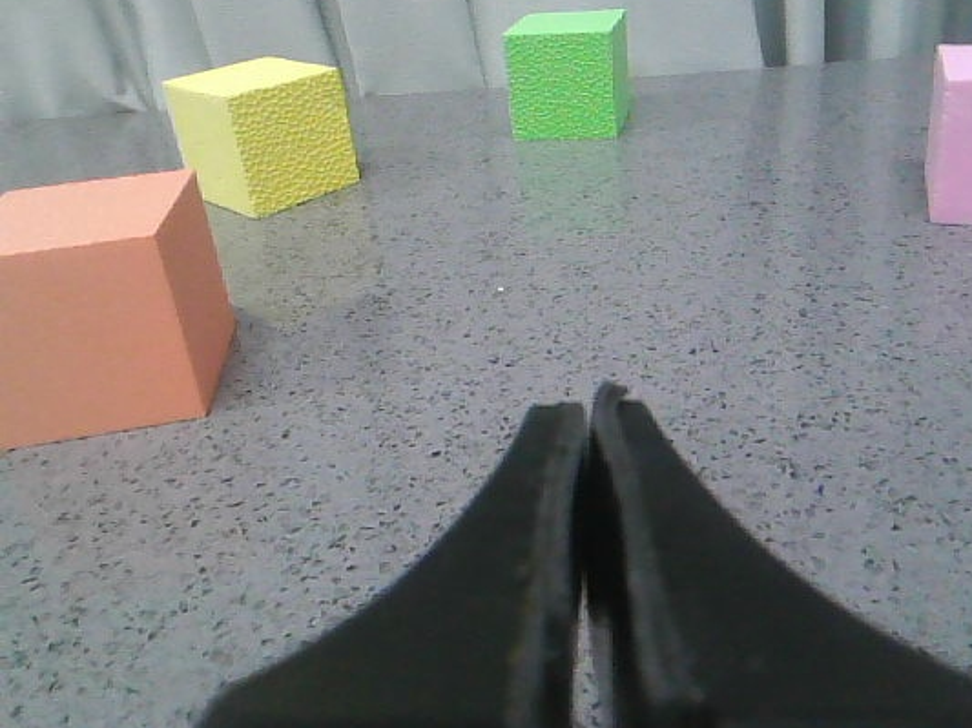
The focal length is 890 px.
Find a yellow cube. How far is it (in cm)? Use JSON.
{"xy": [261, 124], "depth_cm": 41.9}
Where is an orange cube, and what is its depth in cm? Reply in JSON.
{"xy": [115, 311], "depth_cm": 25.9}
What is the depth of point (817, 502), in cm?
22.2
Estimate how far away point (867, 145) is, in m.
0.461
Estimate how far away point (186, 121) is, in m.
0.436
